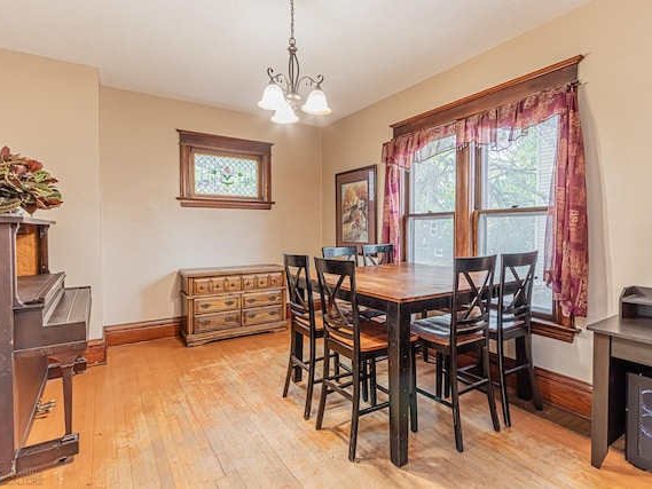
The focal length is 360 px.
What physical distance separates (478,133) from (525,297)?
1.37 meters

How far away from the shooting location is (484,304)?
6.97 ft

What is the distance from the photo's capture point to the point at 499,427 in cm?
214

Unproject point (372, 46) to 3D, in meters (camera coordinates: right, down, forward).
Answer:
(0.38, -1.60, 2.89)

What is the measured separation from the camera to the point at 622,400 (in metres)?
1.86

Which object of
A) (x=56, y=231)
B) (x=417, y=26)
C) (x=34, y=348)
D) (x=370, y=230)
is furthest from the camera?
(x=370, y=230)

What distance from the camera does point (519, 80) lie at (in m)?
2.63

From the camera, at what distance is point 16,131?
314 centimetres

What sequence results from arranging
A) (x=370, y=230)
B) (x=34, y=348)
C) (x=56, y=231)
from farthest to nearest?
(x=370, y=230)
(x=56, y=231)
(x=34, y=348)

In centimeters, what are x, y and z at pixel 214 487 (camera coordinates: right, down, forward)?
(-53, 117, 175)

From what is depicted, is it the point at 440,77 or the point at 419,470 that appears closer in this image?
the point at 419,470

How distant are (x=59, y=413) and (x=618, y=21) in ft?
14.3

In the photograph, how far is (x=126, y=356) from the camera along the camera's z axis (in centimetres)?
358

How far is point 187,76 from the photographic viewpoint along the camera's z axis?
3.52 meters

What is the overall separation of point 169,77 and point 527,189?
3389mm

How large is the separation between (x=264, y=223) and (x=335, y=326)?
283 centimetres

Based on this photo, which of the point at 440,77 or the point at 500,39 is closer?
the point at 500,39

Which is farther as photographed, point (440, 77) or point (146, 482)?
point (440, 77)

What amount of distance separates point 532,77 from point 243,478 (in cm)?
314

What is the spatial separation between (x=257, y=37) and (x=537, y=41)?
2080 millimetres

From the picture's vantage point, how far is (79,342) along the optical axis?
1.68 metres

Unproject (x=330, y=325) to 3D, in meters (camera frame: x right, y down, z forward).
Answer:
(0.03, 0.50, 2.19)

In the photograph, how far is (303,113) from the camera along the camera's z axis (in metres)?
4.57
